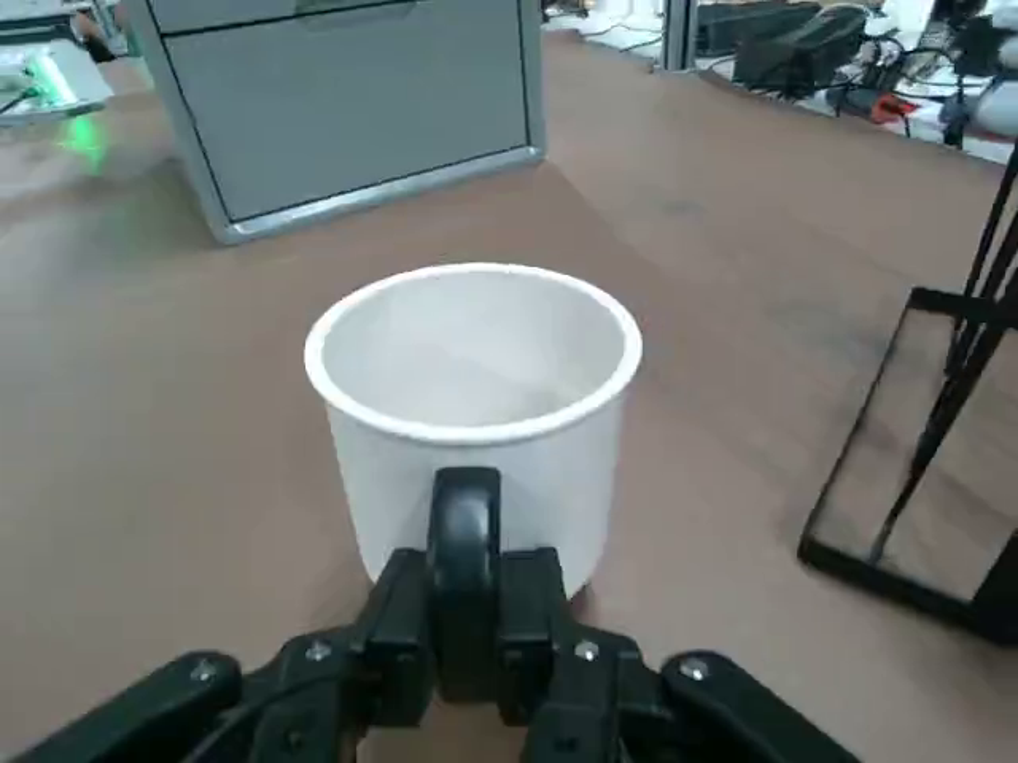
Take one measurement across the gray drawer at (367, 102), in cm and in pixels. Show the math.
Real size: about 30.6 cm
Opposite edges: (198, 129), (521, 79)
Size in pixels = sqrt((521 - 198)^2 + (129 - 79)^2) = 327 px
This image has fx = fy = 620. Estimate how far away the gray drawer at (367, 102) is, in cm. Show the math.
Distance from the camera = focal length * real size / size in pixels = 620 * 30.6 / 327 = 58.0 cm
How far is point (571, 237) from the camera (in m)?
0.501
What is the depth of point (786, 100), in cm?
77.7
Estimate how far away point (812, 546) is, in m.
0.235
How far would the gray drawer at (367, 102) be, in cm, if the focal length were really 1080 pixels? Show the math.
Distance from the camera = focal length * real size / size in pixels = 1080 * 30.6 / 327 = 101.1 cm
